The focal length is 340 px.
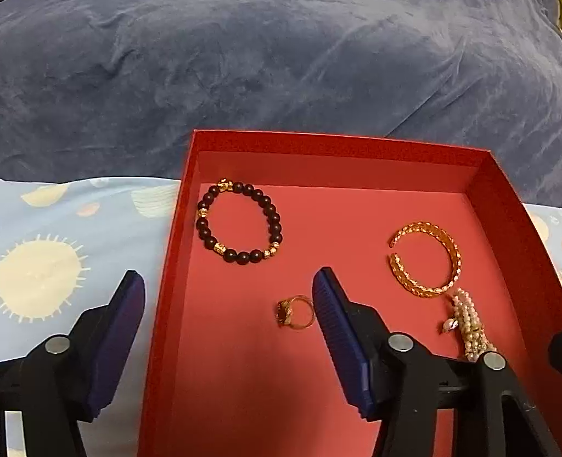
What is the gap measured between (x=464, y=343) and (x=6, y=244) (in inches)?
12.49

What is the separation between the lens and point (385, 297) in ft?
0.69

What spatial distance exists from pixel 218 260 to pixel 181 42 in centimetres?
48.3

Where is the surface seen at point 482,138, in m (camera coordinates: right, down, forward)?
(0.468, -0.187, 0.659)

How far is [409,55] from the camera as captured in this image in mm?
566

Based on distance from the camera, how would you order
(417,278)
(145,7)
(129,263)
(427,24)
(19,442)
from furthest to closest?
(427,24), (145,7), (417,278), (129,263), (19,442)

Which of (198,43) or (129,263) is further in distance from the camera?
(198,43)

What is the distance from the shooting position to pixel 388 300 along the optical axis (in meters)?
0.21

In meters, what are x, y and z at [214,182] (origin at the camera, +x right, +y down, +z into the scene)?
(-0.049, -0.034, 0.244)

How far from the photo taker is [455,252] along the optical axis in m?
0.23

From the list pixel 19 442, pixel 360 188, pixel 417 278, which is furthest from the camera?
pixel 360 188

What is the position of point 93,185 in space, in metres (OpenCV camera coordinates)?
(-0.139, -0.030, 0.225)

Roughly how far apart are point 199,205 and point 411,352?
0.18 m

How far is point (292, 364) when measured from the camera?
17.6 cm

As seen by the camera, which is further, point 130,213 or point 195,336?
point 130,213

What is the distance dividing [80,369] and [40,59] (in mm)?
699

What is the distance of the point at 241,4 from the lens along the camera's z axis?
21.03 inches

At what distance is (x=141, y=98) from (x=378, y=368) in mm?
639

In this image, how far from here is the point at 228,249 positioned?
0.687 feet

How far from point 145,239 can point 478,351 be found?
0.743 feet

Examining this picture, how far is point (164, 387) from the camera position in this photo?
0.14 meters

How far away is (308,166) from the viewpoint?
0.793ft
